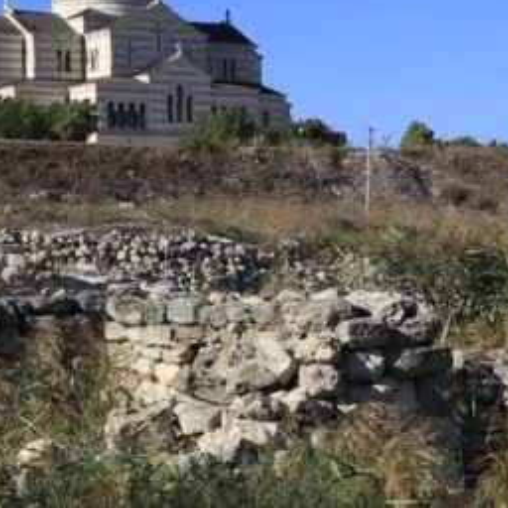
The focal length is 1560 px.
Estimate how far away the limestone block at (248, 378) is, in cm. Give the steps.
Endpoints: (225, 382), (276, 377)
Physical size ~ 25.7 cm
Size in pixels = sqrt((276 - 225)**2 + (382 - 377)**2) = 51 px
Depth = focal length * physical size / size in pixels = 1560 * 25.7 / 51 = 786.1 cm
